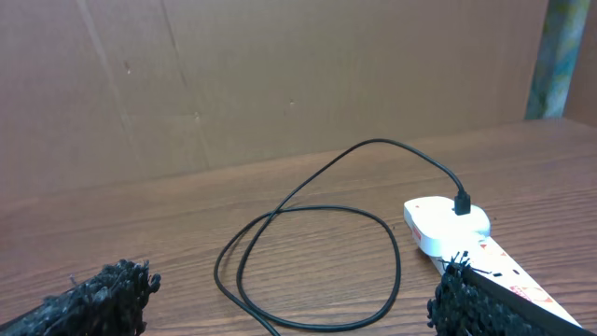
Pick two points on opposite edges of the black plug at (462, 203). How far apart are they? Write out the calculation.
True size ≈ 2.4 cm
Edge pixels: (462, 190), (462, 214)
Size in the image = 214 - 190 = 24 px
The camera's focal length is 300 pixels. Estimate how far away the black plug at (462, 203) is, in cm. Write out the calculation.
Depth = focal length · true size / size in the image = 300 · 2.4 / 24 = 30.0 cm
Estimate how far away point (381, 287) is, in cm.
31.3
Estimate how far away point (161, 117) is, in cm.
60.4
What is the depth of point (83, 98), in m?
0.587
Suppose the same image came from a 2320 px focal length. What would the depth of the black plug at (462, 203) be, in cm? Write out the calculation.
Depth = focal length · true size / size in the image = 2320 · 2.4 / 24 = 232.0 cm
